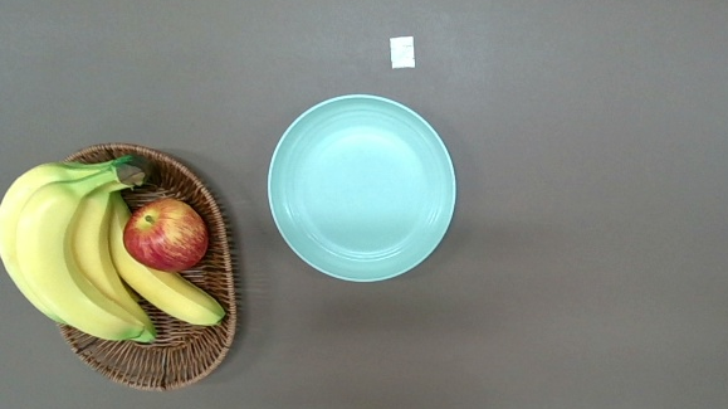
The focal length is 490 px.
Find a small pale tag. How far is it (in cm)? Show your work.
Location: (402, 52)
Opposite edges: (402, 37), (402, 68)
Span in the image = 68 - 37 = 31 px
Actual span: about 3.1 cm
Depth = focal length * actual span / span in the image = 490 * 3.1 / 31 = 49.0 cm
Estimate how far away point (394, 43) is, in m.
0.499
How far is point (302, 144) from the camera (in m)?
0.515
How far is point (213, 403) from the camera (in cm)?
60.7
